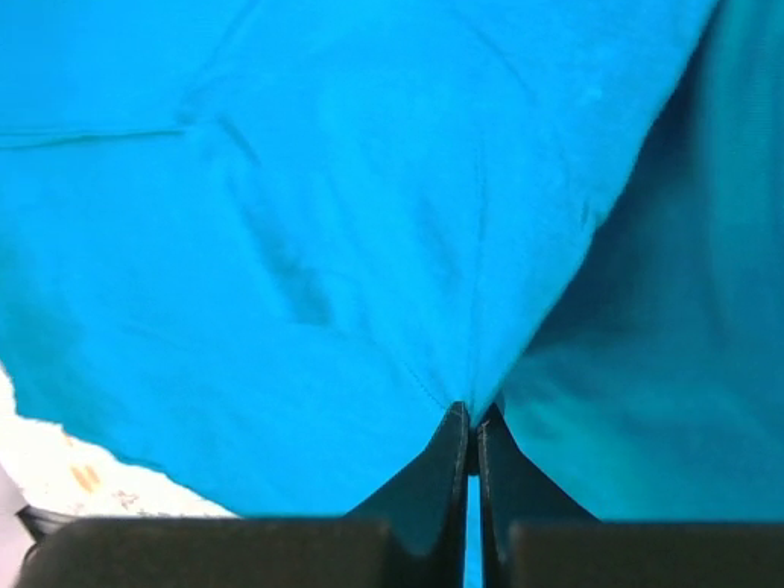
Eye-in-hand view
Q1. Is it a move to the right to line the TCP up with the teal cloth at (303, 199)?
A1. No

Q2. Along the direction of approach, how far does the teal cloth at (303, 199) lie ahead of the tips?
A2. 0.097 metres

